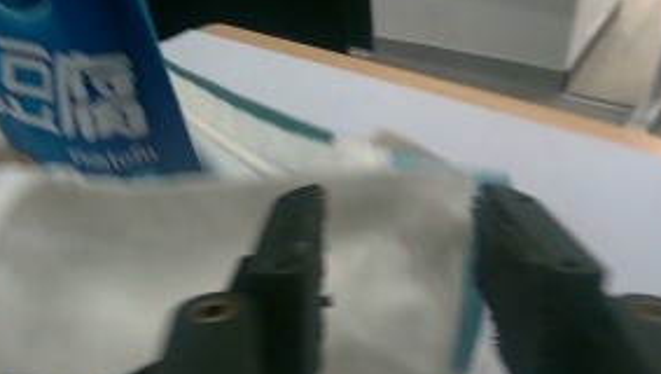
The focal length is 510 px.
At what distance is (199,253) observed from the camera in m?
0.187

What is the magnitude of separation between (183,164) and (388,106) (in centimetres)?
26.8

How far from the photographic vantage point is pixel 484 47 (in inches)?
69.04

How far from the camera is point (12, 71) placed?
20.9cm

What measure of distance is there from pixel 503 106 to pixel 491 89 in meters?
1.296

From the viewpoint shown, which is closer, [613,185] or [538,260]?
[538,260]

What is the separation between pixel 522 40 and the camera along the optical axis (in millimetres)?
1669

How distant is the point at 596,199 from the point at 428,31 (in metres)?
1.607

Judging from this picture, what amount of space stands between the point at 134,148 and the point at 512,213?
17.7 centimetres

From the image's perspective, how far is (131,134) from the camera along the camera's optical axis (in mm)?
217

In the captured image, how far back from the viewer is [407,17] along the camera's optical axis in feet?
6.048

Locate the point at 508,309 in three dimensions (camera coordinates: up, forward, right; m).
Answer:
(-0.020, 0.083, 0.030)

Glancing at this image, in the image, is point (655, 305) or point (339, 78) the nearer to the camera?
point (655, 305)

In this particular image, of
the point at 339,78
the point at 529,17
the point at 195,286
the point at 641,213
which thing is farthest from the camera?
the point at 529,17

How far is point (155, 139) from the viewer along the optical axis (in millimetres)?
221

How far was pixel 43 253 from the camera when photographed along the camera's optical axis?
177 mm

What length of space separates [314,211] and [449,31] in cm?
183.2

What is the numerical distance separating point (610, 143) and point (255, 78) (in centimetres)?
34.0

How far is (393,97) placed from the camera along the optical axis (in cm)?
47.7

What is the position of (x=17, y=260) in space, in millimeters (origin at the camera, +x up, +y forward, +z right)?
(-25, 173, -104)

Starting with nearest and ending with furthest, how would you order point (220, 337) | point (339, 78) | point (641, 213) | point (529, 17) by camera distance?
point (220, 337) → point (641, 213) → point (339, 78) → point (529, 17)

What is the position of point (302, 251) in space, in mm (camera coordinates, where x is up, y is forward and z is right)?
(-10, 80, -4)

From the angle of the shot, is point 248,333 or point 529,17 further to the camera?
point 529,17
